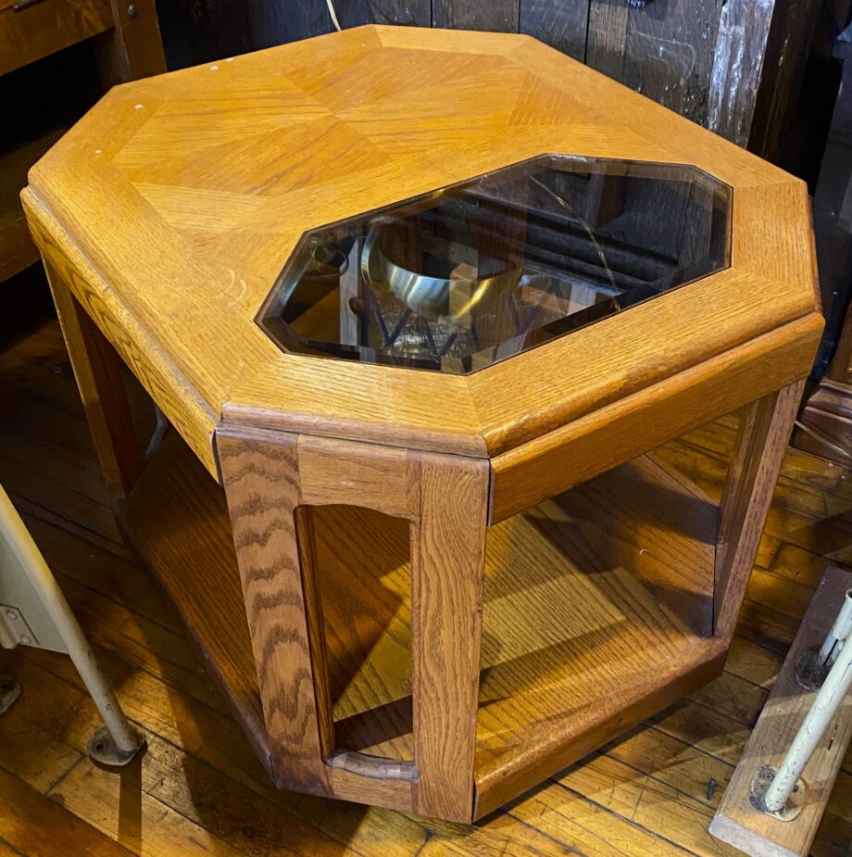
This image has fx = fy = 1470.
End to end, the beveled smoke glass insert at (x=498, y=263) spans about 15.7 inches.
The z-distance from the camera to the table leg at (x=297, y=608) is 44.9 inches.
